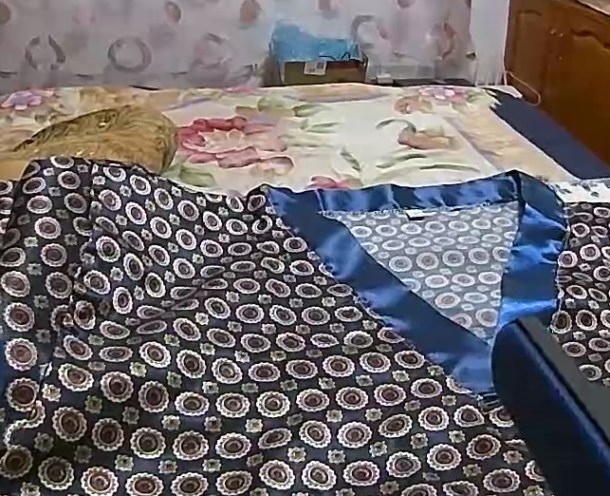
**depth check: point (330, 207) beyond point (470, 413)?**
yes

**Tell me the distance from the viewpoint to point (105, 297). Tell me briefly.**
The camera sees point (105, 297) at a depth of 298 mm.

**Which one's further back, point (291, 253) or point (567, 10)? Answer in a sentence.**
Between point (291, 253) and point (567, 10), the more distant from the lens is point (567, 10).

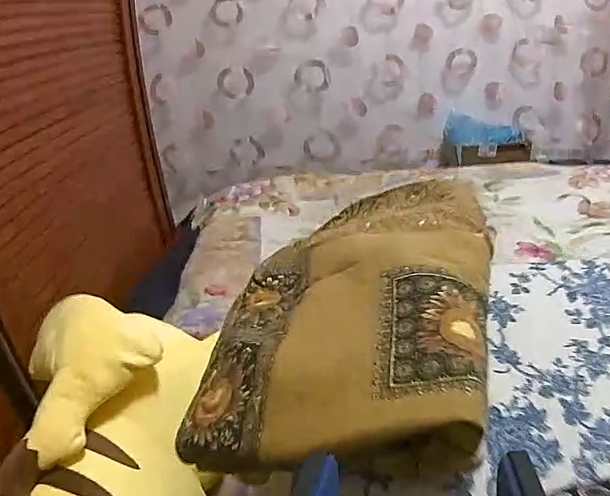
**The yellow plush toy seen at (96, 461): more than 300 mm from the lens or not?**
yes

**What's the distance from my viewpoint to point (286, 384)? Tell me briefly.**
The camera is separated from point (286, 384) by 248 mm.

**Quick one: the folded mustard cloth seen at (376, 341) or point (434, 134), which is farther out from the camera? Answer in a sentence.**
Between point (434, 134) and the folded mustard cloth seen at (376, 341), the more distant from the lens is point (434, 134).

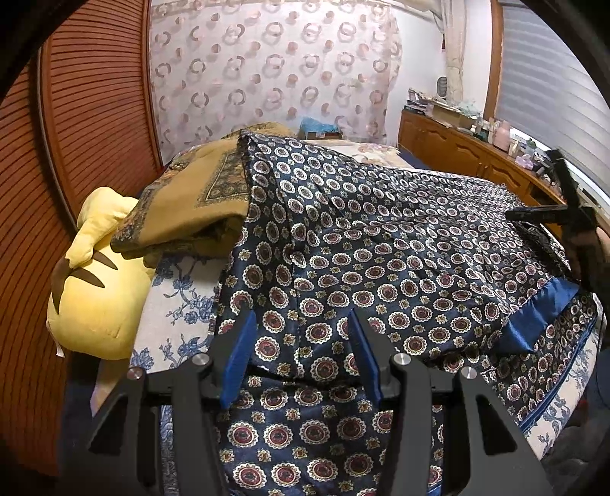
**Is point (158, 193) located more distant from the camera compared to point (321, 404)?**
yes

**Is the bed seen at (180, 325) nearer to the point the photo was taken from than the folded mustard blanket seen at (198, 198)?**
yes

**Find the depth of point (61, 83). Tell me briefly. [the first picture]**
From the lens, point (61, 83) is about 1994 mm away.

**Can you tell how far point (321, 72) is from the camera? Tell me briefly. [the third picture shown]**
The camera is separated from point (321, 72) by 1561 mm.

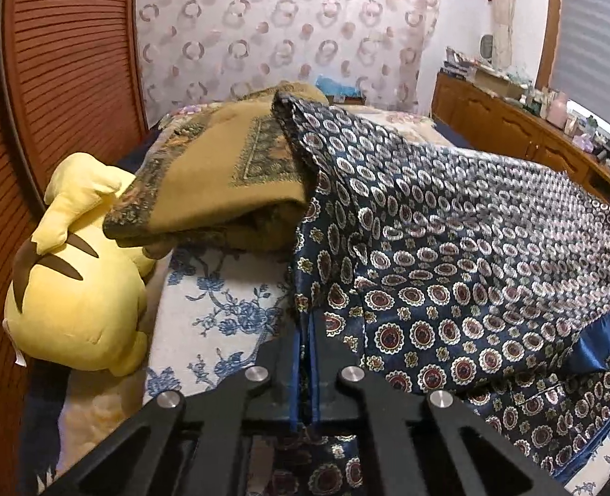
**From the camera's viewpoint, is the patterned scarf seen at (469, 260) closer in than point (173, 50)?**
yes

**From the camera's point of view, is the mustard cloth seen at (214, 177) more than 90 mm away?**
yes

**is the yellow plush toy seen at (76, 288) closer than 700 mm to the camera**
yes

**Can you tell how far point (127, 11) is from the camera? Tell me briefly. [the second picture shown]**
Point (127, 11) is at a depth of 1044 mm.

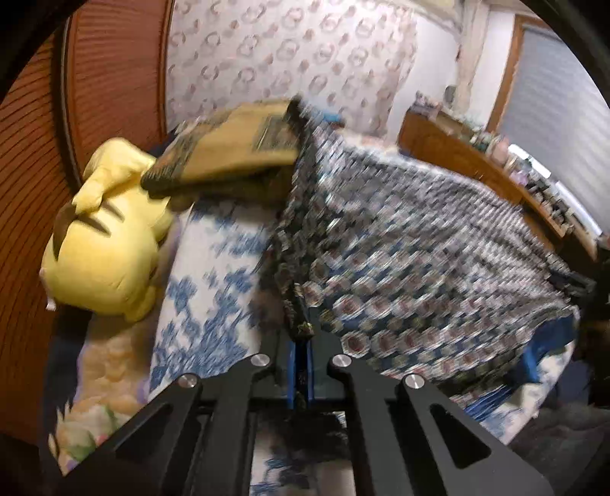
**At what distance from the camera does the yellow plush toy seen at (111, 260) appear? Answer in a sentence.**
The range from the camera to the yellow plush toy seen at (111, 260) is 262 mm.

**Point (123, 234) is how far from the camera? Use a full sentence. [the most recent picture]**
The distance between the camera and point (123, 234) comes out to 304 mm.

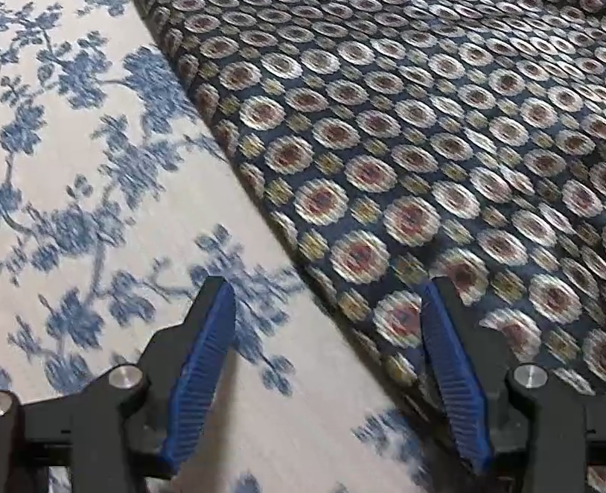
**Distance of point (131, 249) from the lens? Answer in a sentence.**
Seen from the camera, point (131, 249) lies at a depth of 153 mm.

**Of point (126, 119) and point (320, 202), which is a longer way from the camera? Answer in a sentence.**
Comparing how far point (126, 119) and point (320, 202) are from the camera, the farther is point (126, 119).

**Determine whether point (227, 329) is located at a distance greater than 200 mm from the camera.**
no

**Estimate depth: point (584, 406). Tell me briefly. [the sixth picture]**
Looking through the camera, point (584, 406) is about 68 mm away.

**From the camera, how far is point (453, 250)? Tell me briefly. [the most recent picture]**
Along the camera's viewing axis, point (453, 250) is 145 mm out.

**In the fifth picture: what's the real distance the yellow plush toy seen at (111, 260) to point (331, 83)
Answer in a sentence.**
The direct distance between the yellow plush toy seen at (111, 260) and point (331, 83) works out to 2117 mm.

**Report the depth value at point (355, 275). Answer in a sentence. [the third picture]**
Relative to the camera, point (355, 275) sits at a depth of 169 mm.

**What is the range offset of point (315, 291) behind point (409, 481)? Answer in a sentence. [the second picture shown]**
Point (315, 291) sits deeper in the scene than point (409, 481), by 92 mm.

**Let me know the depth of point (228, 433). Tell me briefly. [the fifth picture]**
Along the camera's viewing axis, point (228, 433) is 46 mm out.

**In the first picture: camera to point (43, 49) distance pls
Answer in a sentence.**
From the look of it, point (43, 49) is 1910 mm from the camera.

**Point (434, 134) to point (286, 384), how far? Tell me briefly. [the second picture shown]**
The straight-line distance between point (434, 134) and point (286, 384) is 2000 mm.

